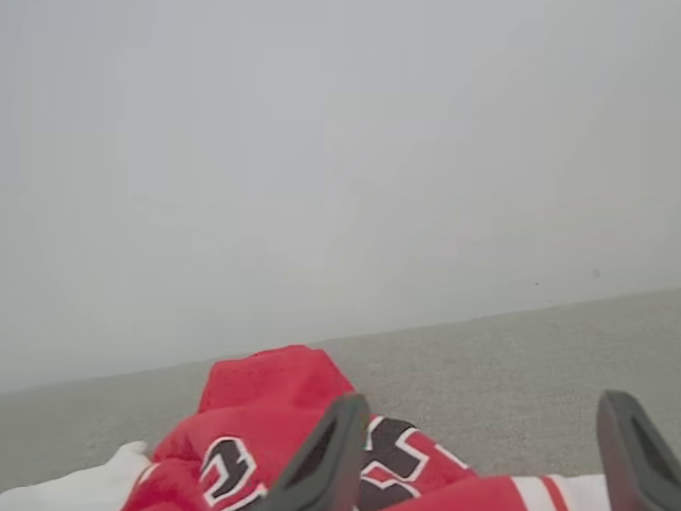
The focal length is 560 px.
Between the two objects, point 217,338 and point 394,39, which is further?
point 217,338

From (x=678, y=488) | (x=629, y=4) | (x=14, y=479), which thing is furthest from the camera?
(x=629, y=4)

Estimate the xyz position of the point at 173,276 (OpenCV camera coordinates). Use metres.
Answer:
(-0.162, 0.022, 0.613)

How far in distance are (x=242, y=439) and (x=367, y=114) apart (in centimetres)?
37.5

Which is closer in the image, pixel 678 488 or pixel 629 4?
pixel 678 488

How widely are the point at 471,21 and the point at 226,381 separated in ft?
1.233

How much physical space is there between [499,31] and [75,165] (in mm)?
402

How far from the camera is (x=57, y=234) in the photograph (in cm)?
61.0

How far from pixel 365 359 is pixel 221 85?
0.292 meters

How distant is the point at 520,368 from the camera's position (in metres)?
0.332

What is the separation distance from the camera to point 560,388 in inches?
11.89

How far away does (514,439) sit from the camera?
10.66 inches

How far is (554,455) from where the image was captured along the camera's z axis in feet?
0.824

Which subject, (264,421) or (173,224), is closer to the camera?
(264,421)

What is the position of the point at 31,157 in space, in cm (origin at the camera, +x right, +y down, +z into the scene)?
(-27.1, -8.6, 58.5)

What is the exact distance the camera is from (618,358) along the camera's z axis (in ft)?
1.042

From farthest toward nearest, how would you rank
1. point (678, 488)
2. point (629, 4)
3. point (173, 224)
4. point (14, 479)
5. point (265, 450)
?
point (173, 224) > point (629, 4) > point (14, 479) > point (265, 450) > point (678, 488)

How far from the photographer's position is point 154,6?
0.533m

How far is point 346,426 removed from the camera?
97mm

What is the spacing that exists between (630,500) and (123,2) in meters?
0.566

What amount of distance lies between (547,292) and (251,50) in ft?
1.195

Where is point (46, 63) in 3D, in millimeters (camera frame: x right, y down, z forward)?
(-244, -161, 557)

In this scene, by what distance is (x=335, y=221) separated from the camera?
1.893ft
